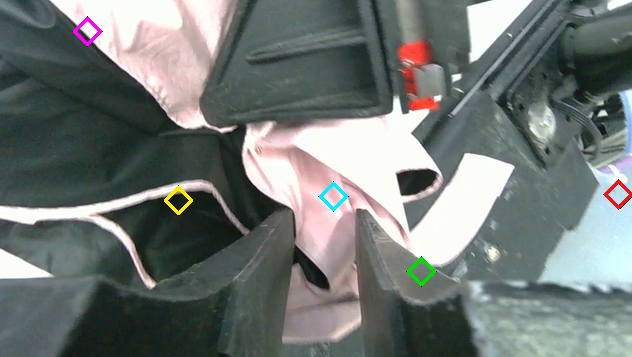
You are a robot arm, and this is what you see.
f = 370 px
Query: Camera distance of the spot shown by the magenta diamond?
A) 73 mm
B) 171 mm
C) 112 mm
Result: C
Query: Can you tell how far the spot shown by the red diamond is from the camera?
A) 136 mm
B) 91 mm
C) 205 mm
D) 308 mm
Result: D
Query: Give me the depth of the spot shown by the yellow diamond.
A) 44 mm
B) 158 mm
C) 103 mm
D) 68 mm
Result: B
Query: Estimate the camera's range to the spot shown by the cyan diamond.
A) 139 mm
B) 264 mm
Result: A
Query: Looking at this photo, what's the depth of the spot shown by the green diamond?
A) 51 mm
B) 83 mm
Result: B
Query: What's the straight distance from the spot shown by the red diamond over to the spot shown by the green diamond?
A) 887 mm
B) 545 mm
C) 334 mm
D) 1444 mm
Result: C
